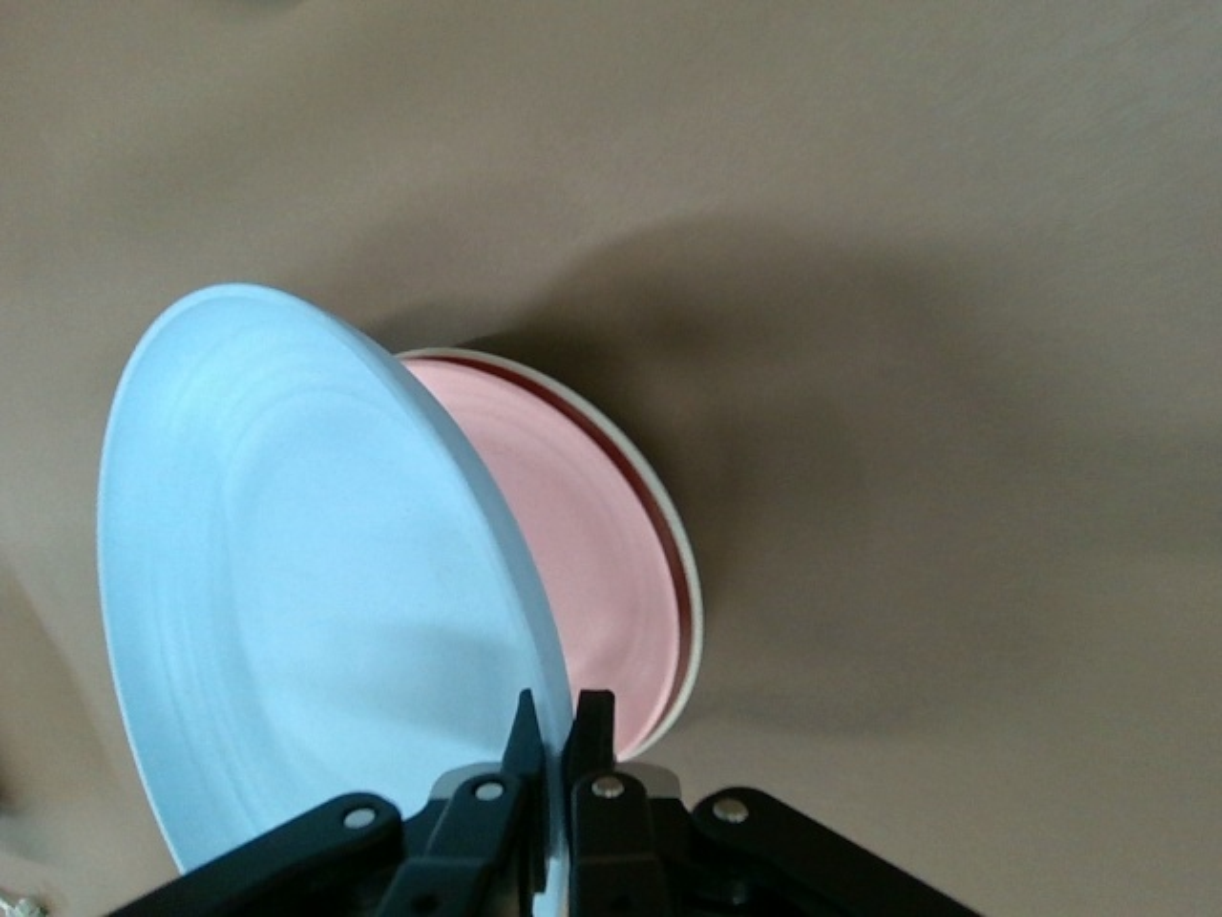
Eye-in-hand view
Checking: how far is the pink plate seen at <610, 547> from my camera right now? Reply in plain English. Along the camera's viewing axis, the pink plate seen at <610, 547> is 0.274 metres out.
